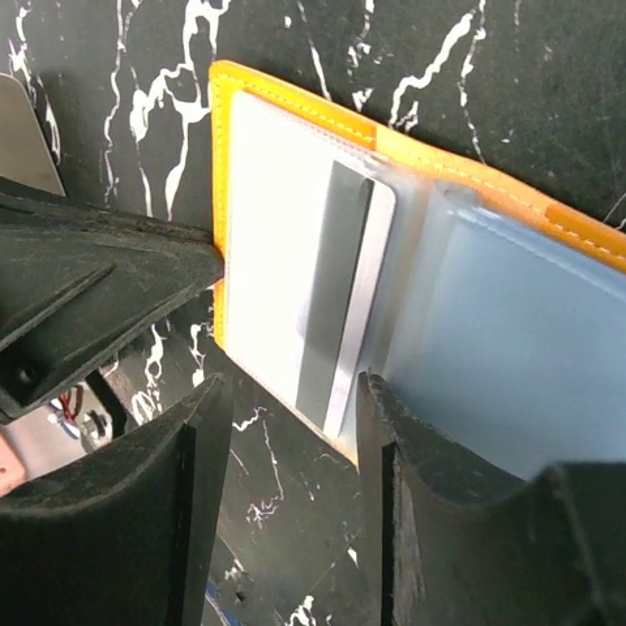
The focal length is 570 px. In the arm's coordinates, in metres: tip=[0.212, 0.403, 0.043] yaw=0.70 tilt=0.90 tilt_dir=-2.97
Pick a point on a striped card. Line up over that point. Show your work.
Striped card: pixel (343, 300)
Where the gripper would land: (338, 361)
Gap right in the picture ≈ 0.001 m
Gap up in the picture ≈ 0.020 m
Picture right, in the arm's axes = (cos(yaw), sin(yaw)) = (cos(0.70), sin(0.70)) = (0.765, 0.644)
Picture up, in the arm's axes = (-sin(yaw), cos(yaw)) = (-0.644, 0.765)
Move = gap right × picture right + gap up × picture up = 0.001 × (0.765, 0.644) + 0.020 × (-0.644, 0.765) = (-0.012, 0.016) m
Target = tip + move = (0.212, 0.403) + (-0.012, 0.016) = (0.200, 0.419) m
Length of the move = √((-0.012)² + 0.016²) = 0.02000 m
Already lined up (within 0.02 m)? 0.02000 ≥ 0.02, so no
